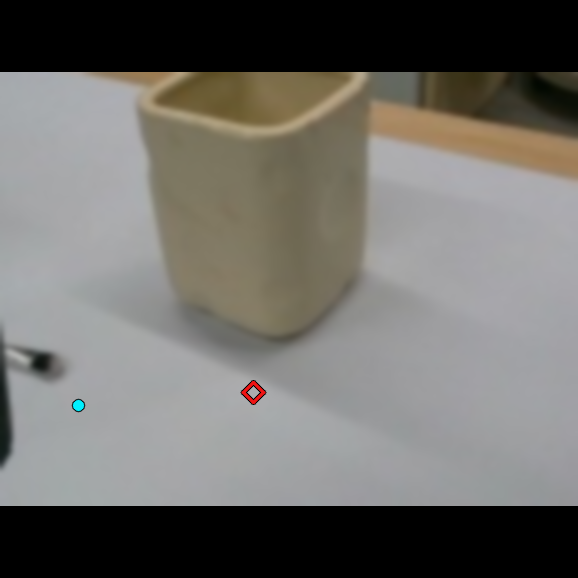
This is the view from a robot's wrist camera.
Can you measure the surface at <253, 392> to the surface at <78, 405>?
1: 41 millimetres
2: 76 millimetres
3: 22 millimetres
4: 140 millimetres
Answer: 2
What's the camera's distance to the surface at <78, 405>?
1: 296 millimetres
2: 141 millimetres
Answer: 1
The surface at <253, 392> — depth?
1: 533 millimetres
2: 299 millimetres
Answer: 2
